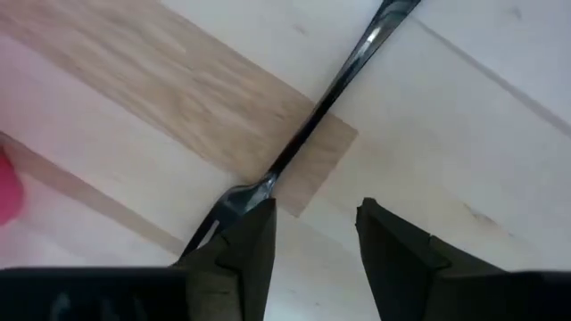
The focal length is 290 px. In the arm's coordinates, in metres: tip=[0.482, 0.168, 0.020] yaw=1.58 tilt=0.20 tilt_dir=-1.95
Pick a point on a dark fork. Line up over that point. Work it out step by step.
Dark fork: pixel (241, 199)
Going straight down, the gripper lands at: (318, 197)
Gap right in the picture ≈ -0.034 m
Gap up in the picture ≈ -0.003 m
Picture right, in the arm's axes = (cos(yaw), sin(yaw)) = (cos(1.58), sin(1.58)) = (-0.009, 1.000)
Picture up, in the arm's axes = (-sin(yaw), cos(yaw)) = (-1.000, -0.009)
Move = gap right * picture right + gap up * picture up = -0.034 * (-0.009, 1.000) + (-0.003) * (-1.000, -0.009) = (0.003, -0.034) m
Goal = tip + move = (0.482, 0.168) + (0.003, -0.034) = (0.485, 0.134) m
Length of the move = sqrt(0.003^2 + (-0.034)^2) = 0.034 m
Lined up before the move (within 0.02 m)? 0.034 >= 0.02, so no
